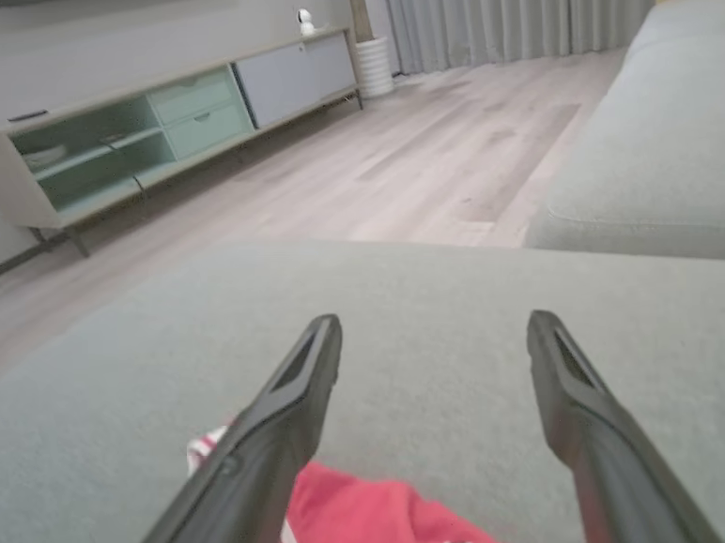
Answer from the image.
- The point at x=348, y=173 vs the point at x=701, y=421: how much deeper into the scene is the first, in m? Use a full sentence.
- The camera's distance to the point at x=348, y=173 is greater than its distance to the point at x=701, y=421 by 1.82 metres.
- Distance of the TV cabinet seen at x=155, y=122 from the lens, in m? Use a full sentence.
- Relative to the camera, the TV cabinet seen at x=155, y=122 sits at a depth of 2.10 metres.
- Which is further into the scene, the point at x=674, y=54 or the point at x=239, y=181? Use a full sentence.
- Of the point at x=674, y=54 and the point at x=239, y=181, the one farther from the camera is the point at x=239, y=181.
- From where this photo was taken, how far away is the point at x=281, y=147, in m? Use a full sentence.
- The estimated depth of the point at x=281, y=147 from the camera is 2.73 metres.
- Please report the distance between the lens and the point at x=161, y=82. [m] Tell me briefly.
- The point at x=161, y=82 is at a depth of 2.05 metres.
